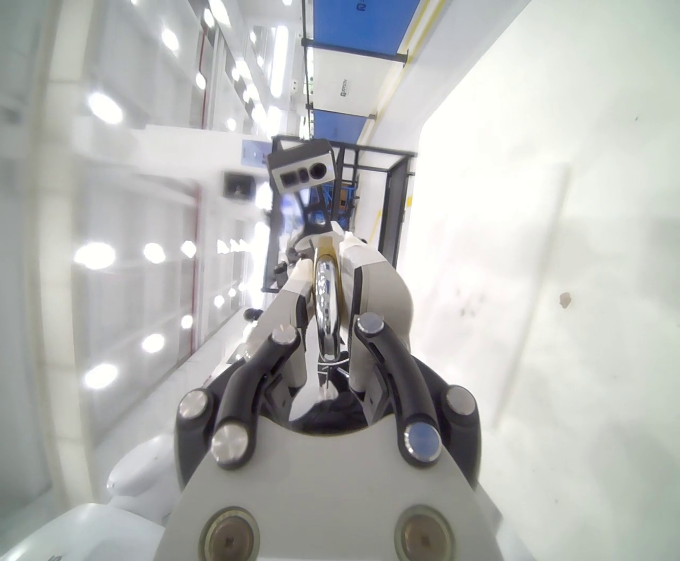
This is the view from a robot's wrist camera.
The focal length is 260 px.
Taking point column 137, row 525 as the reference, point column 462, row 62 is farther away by 5.0 ft.
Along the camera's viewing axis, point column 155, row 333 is 13.9 ft out.
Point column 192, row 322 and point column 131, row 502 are 18.5 ft apart.
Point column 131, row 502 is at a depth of 1.1 ft.
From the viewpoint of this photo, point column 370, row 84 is 12.2 ft away.
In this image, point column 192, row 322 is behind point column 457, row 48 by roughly 11.0 ft.
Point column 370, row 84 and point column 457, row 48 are 7.2 ft apart.
